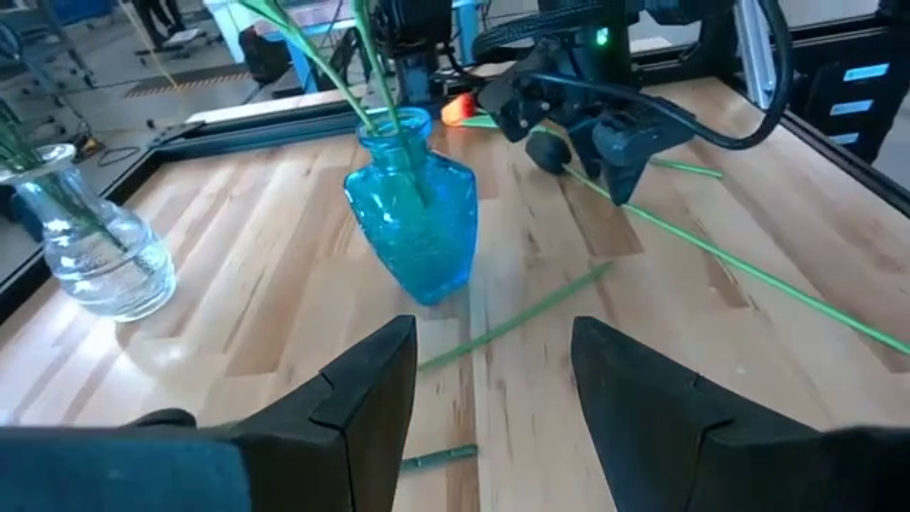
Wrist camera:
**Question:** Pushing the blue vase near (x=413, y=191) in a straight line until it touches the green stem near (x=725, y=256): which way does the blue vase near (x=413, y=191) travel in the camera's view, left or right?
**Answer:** right

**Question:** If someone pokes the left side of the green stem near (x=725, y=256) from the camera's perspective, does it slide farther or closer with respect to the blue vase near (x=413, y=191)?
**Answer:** farther

